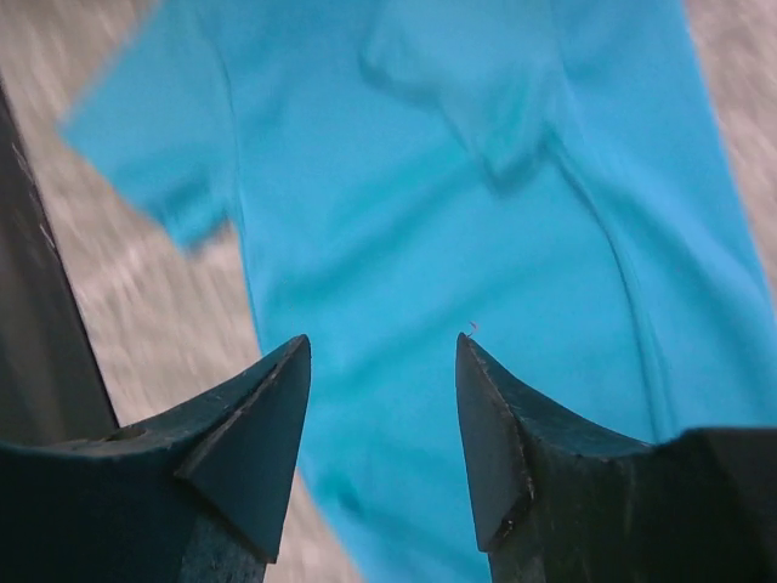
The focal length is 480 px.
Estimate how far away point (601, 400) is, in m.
0.318
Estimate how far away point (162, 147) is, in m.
0.341
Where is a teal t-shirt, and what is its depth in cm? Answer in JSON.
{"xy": [427, 167], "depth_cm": 32.3}
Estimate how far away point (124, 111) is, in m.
0.346
